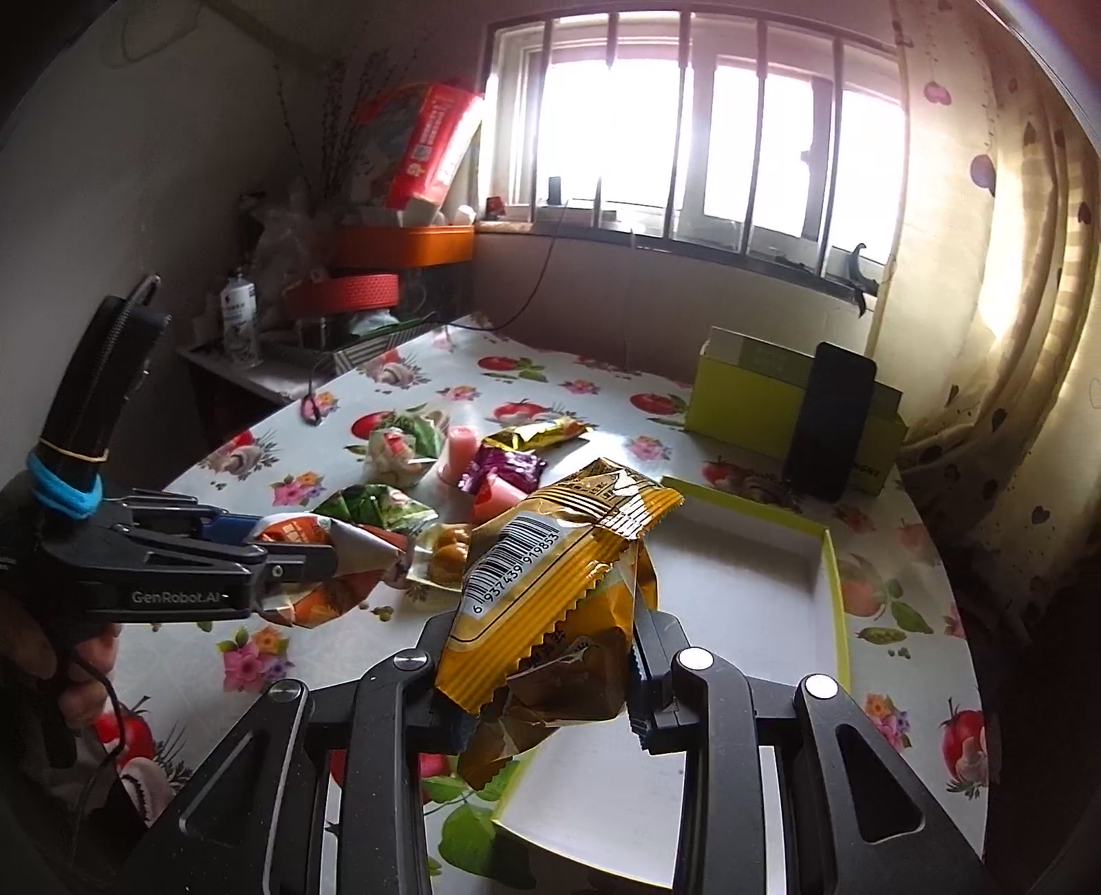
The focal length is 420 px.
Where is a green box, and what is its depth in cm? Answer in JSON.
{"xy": [751, 383], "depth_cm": 43.3}
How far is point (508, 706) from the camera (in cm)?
8.1
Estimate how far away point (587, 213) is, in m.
0.705
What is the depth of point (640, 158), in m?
0.627
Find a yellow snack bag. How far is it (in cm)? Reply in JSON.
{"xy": [537, 557], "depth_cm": 8.8}
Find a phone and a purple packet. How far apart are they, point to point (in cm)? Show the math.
Phone: pixel (831, 420), depth ≈ 37.8 cm
Purple packet: pixel (521, 467), depth ≈ 34.4 cm
Offset across the image ≈ 32.7 cm
Depth offset = 37.8 − 34.4 = 3.4 cm
Total distance = √(offset across the image² + depth offset²) = √(32.7² + 3.4²) = 32.9 cm
